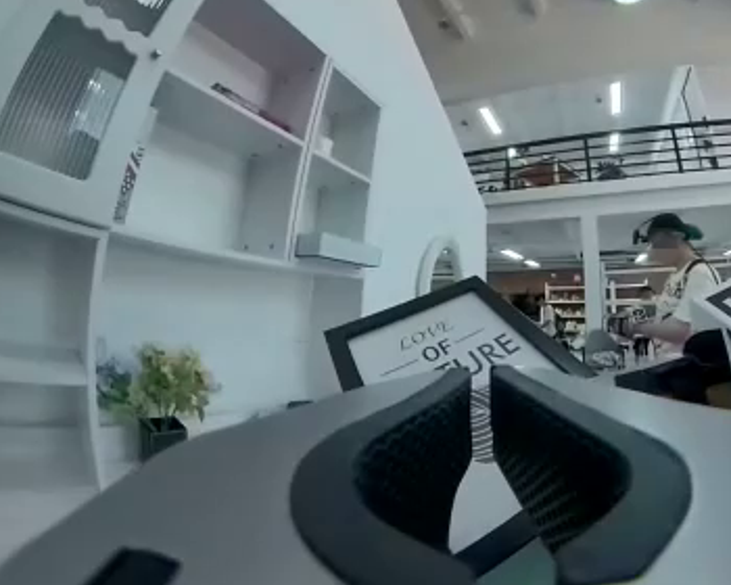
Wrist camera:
The segment joining the surface at (x=247, y=416) and the surface at (x=374, y=126) has a length of 1.04 metres.
In this image, the depth of the surface at (x=502, y=107) is roughly 4.82 metres.
The surface at (x=247, y=416) is at a depth of 1.01 metres.
In the depth comparison of the surface at (x=429, y=38) and the surface at (x=374, y=126), the closer one is the surface at (x=374, y=126).
